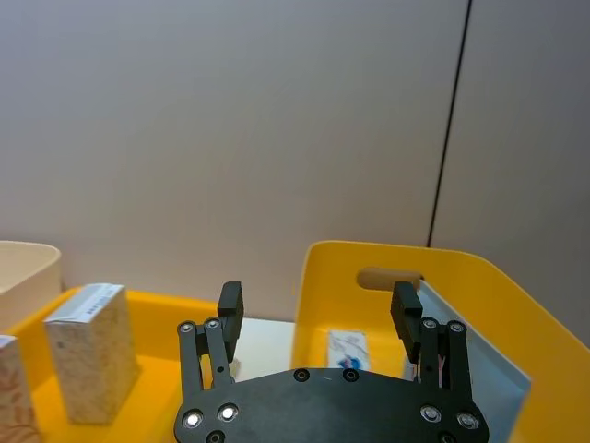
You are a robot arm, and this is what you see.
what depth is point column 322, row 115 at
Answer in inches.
15.5 in.

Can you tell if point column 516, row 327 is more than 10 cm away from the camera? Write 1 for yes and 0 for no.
1

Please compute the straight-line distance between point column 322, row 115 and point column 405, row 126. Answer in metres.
It comes to 0.091 m.

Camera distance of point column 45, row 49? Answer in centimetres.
The camera is 39.2 cm from point column 45, row 49.

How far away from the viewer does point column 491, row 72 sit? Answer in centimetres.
Looks like 36.9 cm.

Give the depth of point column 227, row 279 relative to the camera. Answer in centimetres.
I'd estimate 46.1 cm.

